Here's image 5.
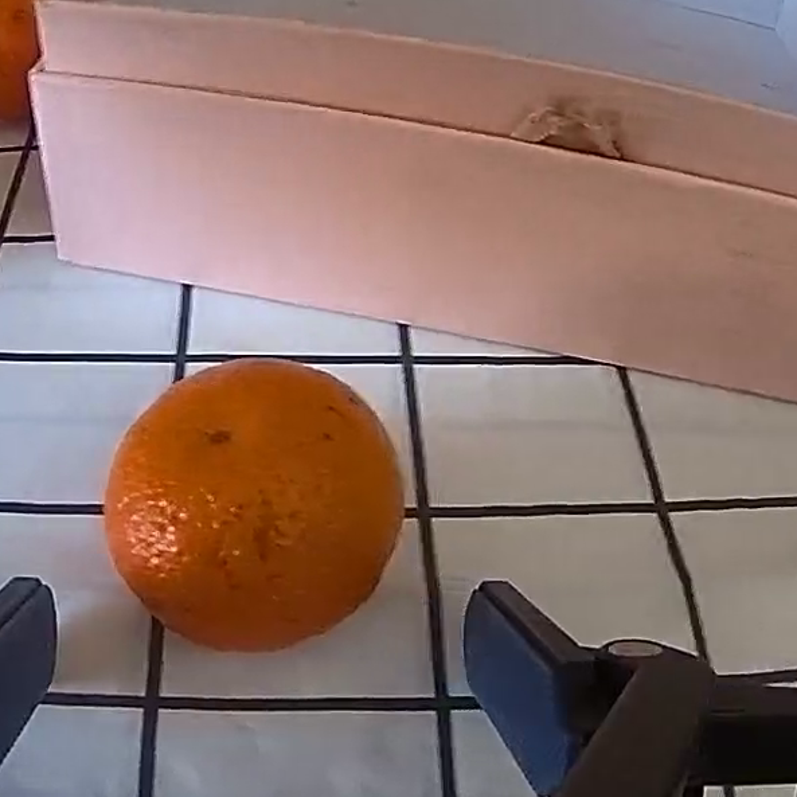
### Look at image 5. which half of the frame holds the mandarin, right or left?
left

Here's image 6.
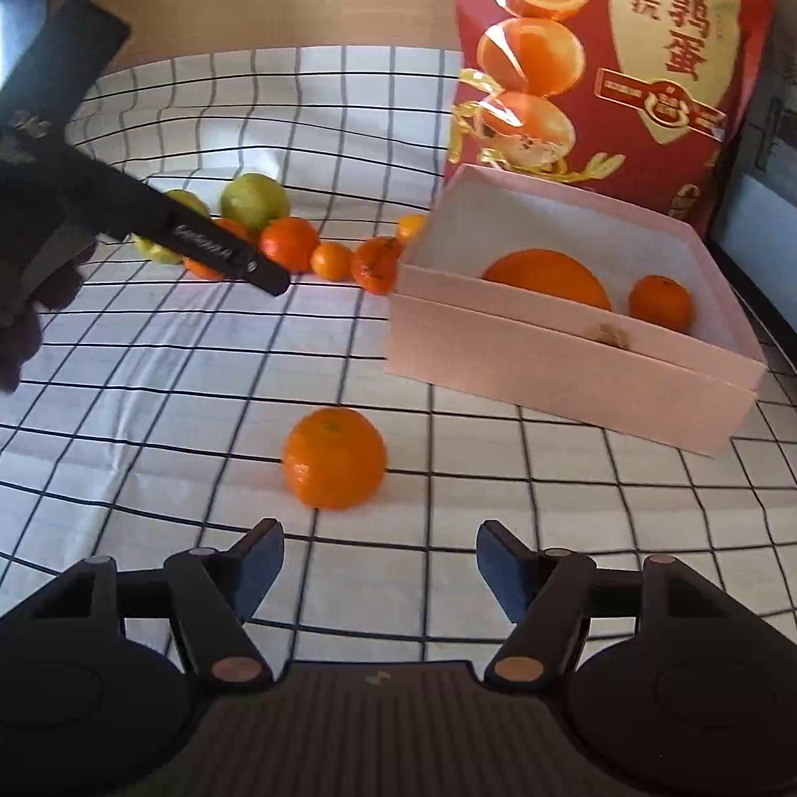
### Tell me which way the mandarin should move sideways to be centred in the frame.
left

